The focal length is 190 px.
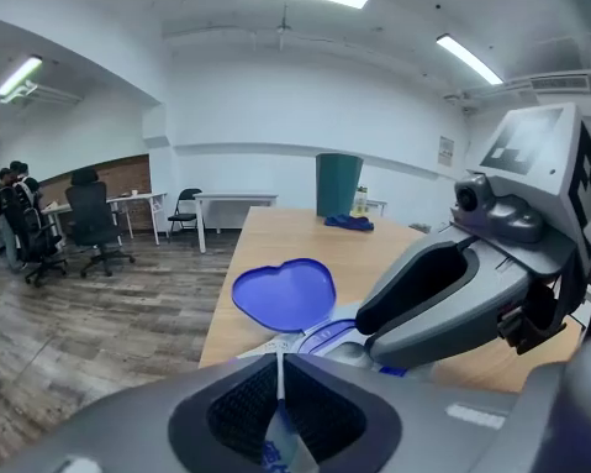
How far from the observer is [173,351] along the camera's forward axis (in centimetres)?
81.7

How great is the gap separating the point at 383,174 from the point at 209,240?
3.197 metres

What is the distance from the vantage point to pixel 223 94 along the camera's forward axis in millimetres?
2426

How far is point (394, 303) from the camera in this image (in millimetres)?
129

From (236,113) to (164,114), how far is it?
1083 mm

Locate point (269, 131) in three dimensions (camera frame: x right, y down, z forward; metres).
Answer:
(-0.375, -1.634, 2.725)

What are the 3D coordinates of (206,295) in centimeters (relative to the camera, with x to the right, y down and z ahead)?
(-74.1, 48.4, 139.1)

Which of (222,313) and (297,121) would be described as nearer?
(222,313)

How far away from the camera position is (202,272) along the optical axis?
1.760 m

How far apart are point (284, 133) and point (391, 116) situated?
76.39 inches

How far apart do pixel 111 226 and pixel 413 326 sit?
2.810 meters

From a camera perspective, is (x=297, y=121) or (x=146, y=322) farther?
(x=297, y=121)

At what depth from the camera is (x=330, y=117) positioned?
2790 millimetres

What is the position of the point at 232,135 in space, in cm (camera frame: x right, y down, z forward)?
(-93.4, -158.3, 264.5)

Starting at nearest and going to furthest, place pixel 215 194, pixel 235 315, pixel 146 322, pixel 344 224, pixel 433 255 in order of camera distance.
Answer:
pixel 433 255
pixel 235 315
pixel 344 224
pixel 146 322
pixel 215 194

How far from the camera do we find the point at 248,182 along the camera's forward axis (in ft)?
9.647

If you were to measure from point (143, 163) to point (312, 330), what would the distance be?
148.53 inches

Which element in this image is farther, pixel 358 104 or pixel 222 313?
pixel 358 104

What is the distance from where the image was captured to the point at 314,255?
40.4cm

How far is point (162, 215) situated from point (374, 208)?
3.626 m

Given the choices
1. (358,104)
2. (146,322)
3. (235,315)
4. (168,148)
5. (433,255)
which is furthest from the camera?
(358,104)

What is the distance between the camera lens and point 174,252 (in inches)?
85.74

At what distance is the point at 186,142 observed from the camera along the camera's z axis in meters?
2.539
